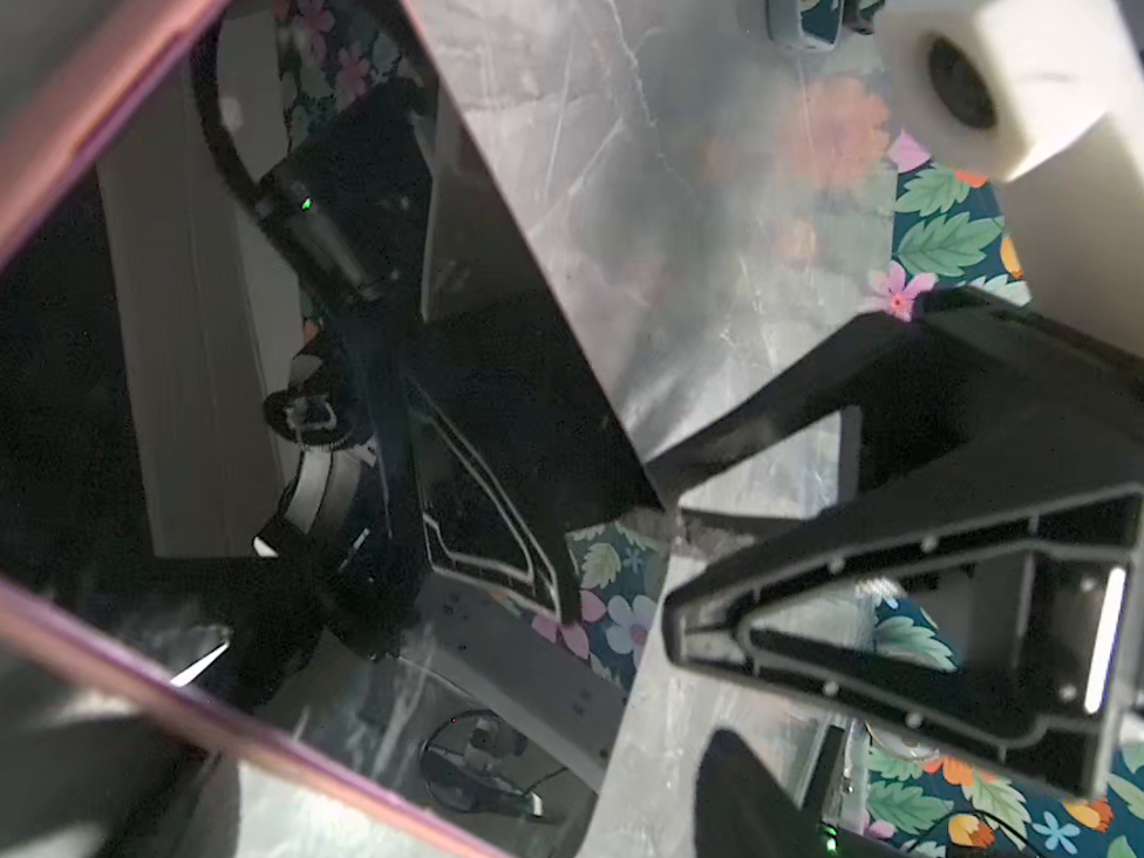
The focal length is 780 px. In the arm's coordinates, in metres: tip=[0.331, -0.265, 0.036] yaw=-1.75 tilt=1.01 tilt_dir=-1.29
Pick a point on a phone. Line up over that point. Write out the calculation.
Phone: at (341, 455)
Where the gripper would land: (352, 729)
Offset right in the image ≈ -0.002 m
Offset up in the image ≈ 0.035 m
Image right, in the arm's axes = (cos(yaw), sin(yaw)) = (cos(-1.75), sin(-1.75)) = (-0.178, -0.984)
Image up, in the arm's axes = (-sin(yaw), cos(yaw)) = (0.984, -0.178)
Move = offset right · image right + offset up · image up = -0.002 · (-0.178, -0.984) + 0.035 · (0.984, -0.178) = (0.035, -0.004) m
New position = tip + move = (0.331, -0.265) + (0.035, -0.004) = (0.366, -0.269) m
Distance to move = √(0.035² + (-0.004)²) = 0.035 m
Already lined up (within 0.02 m)? 0.035 ≥ 0.02, so no
